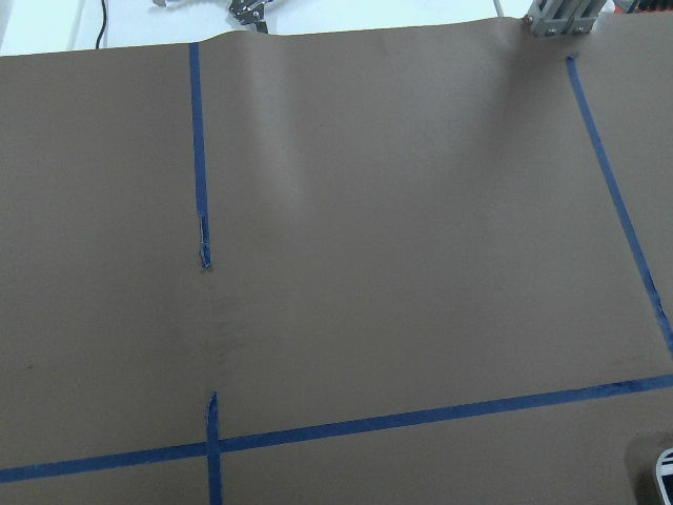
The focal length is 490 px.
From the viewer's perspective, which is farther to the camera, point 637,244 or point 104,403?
point 637,244

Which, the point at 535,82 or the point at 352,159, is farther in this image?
the point at 535,82

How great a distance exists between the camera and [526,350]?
42.3cm

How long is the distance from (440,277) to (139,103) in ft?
1.12

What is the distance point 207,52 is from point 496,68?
1.011ft

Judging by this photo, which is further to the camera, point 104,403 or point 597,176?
point 597,176

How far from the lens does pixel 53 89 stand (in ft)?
1.62

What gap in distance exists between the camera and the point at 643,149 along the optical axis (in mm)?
498

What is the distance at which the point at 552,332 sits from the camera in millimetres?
429

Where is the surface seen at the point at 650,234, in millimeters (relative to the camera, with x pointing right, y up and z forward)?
(299, 20, 466)

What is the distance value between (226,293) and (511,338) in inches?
9.91

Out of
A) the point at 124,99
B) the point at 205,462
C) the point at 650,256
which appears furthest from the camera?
the point at 124,99

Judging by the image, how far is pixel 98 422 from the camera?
38.8 centimetres

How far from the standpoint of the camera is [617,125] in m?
0.51

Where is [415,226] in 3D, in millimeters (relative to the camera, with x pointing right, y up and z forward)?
(74, 27, 458)

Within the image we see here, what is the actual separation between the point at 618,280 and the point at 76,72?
1.871 feet

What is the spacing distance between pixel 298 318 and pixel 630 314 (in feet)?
0.98

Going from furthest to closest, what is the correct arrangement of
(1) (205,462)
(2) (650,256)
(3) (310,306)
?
(2) (650,256)
(3) (310,306)
(1) (205,462)

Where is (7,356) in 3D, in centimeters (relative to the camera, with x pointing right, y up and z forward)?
(-27.2, -8.3, 40.2)

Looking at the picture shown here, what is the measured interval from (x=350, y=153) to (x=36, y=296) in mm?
311

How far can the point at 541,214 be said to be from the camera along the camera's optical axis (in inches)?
18.44

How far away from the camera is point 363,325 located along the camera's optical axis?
42.4cm

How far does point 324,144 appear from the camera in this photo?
48.4 cm
